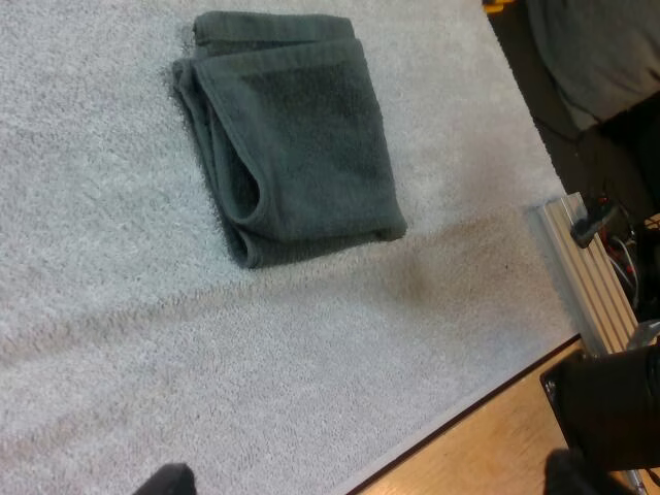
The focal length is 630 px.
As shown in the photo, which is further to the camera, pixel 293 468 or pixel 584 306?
pixel 584 306

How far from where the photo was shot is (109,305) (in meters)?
0.324

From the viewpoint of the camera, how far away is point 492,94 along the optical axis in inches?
24.69

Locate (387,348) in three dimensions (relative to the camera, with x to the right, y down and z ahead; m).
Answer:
(0.033, 0.064, 0.447)

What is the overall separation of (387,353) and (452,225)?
0.143 metres

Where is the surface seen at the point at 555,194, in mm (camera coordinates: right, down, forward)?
(223, -66, 657)

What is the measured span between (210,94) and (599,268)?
0.457 m

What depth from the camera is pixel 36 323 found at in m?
0.301

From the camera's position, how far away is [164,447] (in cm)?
32.2

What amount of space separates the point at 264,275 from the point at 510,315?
0.840 feet

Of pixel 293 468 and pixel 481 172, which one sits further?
pixel 481 172

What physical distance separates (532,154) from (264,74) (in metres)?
0.356

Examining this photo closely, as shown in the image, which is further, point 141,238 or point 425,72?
point 425,72

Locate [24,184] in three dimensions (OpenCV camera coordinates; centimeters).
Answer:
(-15.7, -3.7, 31.4)

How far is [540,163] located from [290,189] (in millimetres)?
364

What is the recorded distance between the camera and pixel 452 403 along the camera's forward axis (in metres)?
0.474

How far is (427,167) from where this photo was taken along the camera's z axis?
0.531m

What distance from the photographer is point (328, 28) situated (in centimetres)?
44.4

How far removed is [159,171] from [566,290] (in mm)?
431

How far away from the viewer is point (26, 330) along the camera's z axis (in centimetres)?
29.7

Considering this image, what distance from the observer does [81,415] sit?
300 millimetres
